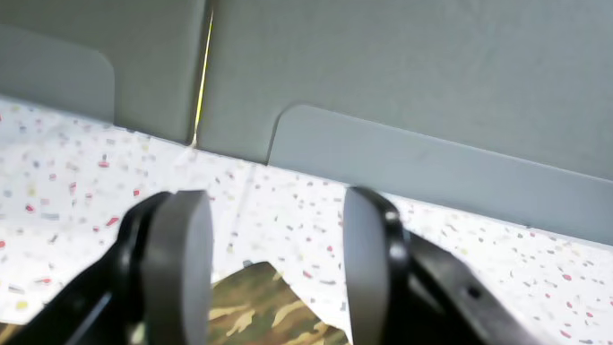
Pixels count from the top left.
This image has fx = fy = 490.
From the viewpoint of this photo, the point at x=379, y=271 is 9.1 centimeters away.
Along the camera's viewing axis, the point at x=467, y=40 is 62.0 centimeters out.
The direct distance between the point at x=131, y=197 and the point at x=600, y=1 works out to 58.0 centimeters.
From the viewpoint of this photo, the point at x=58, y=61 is 63.3 centimeters away.
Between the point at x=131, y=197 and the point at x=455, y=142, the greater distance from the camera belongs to the point at x=455, y=142.
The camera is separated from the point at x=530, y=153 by 69.2 centimeters.
